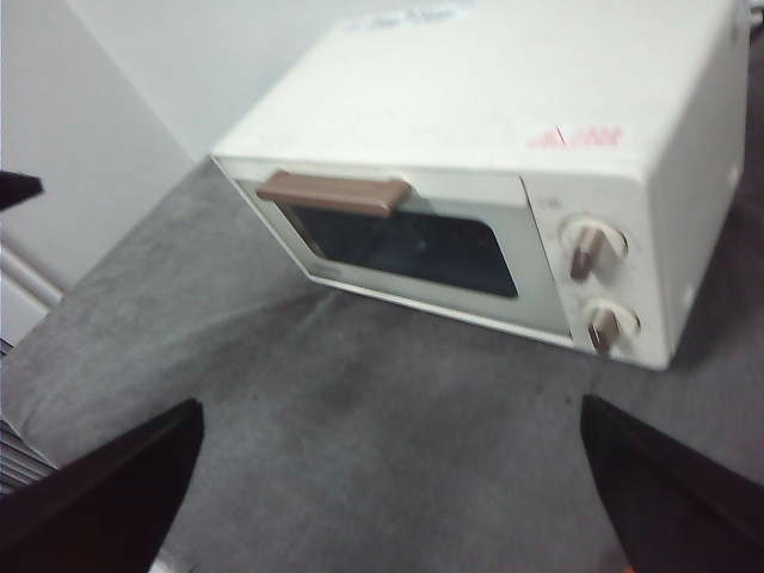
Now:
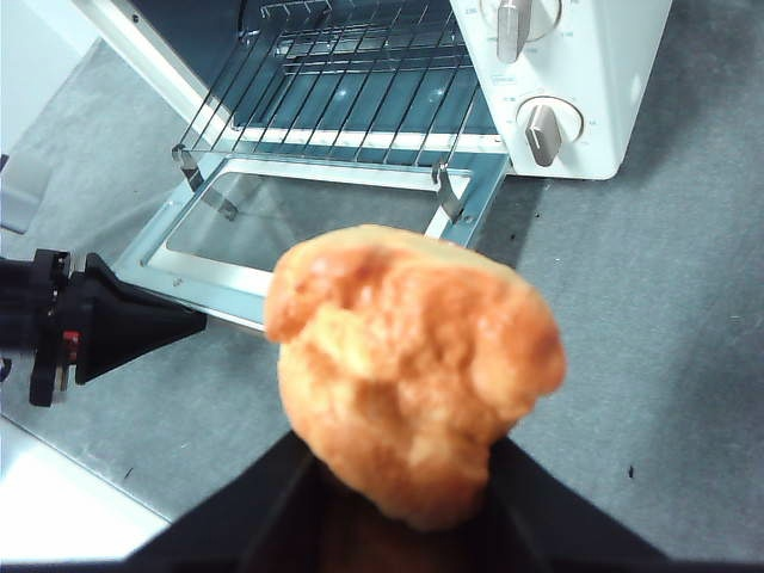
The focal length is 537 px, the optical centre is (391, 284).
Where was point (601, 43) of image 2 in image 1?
[658, 276]
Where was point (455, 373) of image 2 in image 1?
out of view
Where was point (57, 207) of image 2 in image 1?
[157, 301]
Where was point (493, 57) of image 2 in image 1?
[565, 268]
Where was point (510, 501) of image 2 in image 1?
on the gripper
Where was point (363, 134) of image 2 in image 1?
[440, 288]
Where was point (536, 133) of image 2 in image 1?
[598, 330]
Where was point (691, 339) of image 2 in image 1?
hidden
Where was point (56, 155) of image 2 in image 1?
[162, 253]
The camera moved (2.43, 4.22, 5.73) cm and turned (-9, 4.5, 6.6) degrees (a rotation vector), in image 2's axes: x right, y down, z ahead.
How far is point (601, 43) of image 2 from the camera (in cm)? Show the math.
In image 1: (658, 276)
Lens distortion: small
Without the rotation = (658, 276) rotated by (9, -4.5, -6.6) degrees = (604, 165)
Shift in y = 165 - 43 = 122 px
Pixels from centre = 165 - 284 = -119 px
Depth = (focal length * move down - pixels from centre * move ahead) / shift = (537 * 4.22 - (-119) * 5.73) / 122 = (2266.14 - (-681.87)) / 122 = 2948.01 / 122 = 24.2 cm
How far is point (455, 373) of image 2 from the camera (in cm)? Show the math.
In image 1: out of view, so can't triangulate
Depth by eye ≈ 8.2 cm
